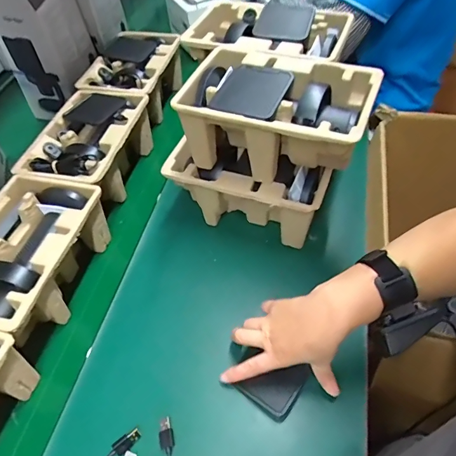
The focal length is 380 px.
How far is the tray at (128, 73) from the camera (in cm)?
80.0
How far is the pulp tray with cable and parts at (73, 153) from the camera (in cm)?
67.1
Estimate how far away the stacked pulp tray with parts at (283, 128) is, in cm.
52.1
